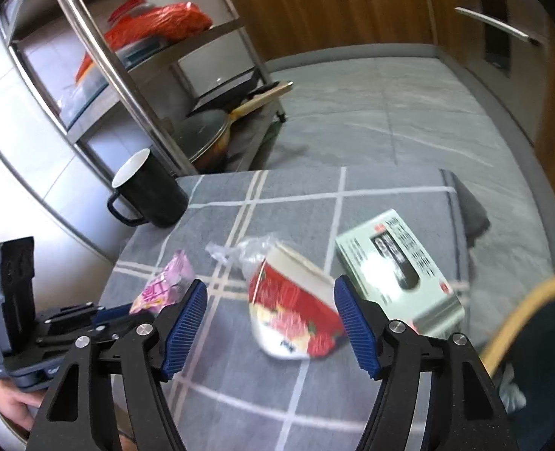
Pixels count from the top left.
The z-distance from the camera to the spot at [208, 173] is 537 mm.
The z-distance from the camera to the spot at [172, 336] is 73 mm.
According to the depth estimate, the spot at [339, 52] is 1115 mm from the camera.
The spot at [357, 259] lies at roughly 197 mm from the camera.
